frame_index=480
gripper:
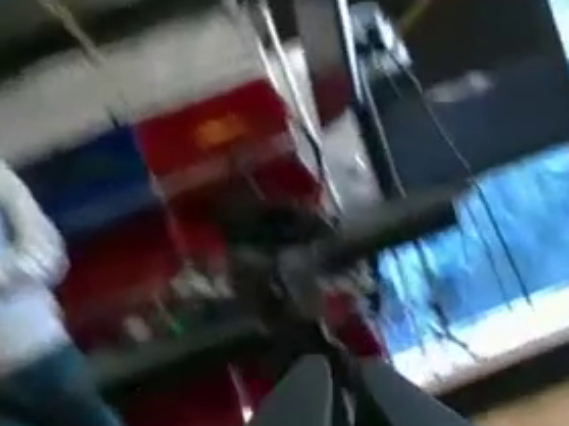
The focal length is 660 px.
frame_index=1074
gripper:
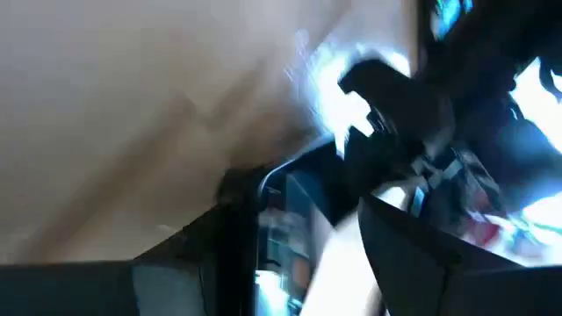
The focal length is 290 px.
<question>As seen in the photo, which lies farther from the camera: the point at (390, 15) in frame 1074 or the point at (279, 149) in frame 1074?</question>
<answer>point at (390, 15) in frame 1074</answer>
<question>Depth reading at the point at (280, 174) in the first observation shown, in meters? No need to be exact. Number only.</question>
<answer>1.4</answer>
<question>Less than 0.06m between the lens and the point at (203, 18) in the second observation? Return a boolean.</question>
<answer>False</answer>
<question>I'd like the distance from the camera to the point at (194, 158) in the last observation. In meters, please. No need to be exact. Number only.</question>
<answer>0.1</answer>
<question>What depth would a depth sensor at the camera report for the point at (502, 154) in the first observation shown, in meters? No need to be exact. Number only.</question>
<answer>2.8</answer>
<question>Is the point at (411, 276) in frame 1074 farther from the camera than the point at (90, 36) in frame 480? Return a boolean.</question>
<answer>False</answer>
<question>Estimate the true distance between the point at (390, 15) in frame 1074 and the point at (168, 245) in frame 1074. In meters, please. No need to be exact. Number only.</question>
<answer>0.3</answer>
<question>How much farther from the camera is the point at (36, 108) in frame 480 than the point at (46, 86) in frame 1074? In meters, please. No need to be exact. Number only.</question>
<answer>2.4</answer>
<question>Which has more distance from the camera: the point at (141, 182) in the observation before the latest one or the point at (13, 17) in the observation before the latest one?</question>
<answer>point at (13, 17) in the observation before the latest one</answer>
